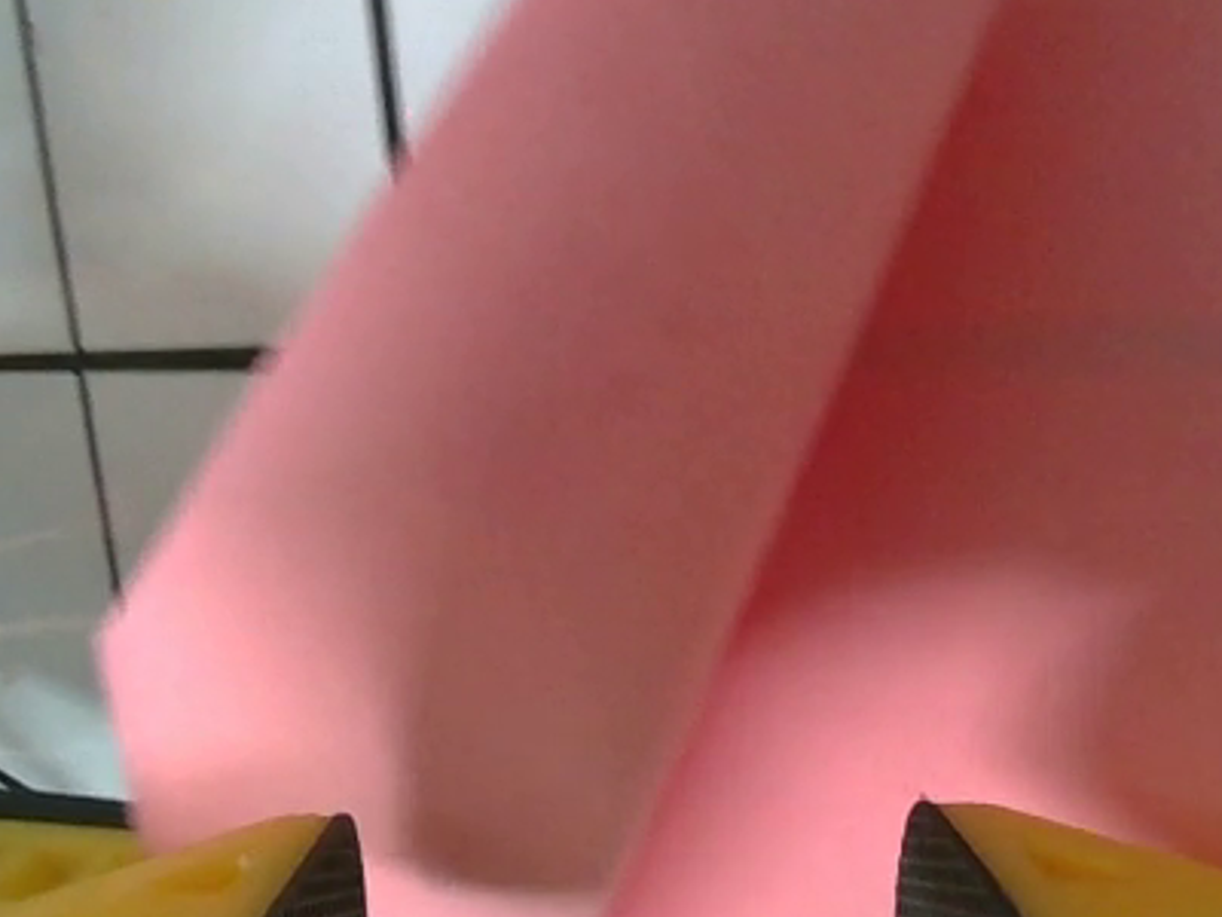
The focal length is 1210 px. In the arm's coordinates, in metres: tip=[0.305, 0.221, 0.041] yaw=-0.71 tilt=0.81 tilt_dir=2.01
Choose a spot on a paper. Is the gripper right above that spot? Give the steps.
Paper: at (1147, 527)
Where the gripper would land: (850, 746)
Gap right in the image: about 0.027 m
Gap up in the image: about 0.026 m
Image right, in the arm's axes = (cos(yaw), sin(yaw)) = (cos(-0.71), sin(-0.71)) = (0.758, -0.652)
Image up, in the arm's axes = (-sin(yaw), cos(yaw)) = (0.652, 0.758)
Move = gap right * image right + gap up * image up = 0.027 * (0.758, -0.652) + 0.026 * (0.652, 0.758) = (0.037, 0.002) m
Goal = tip + move = (0.305, 0.221) + (0.037, 0.002) = (0.342, 0.223) m
Length of the move = sqrt(0.037^2 + 0.002^2) = 0.037 m
Lined up (within 0.02 m)? 0.037 >= 0.02, so no
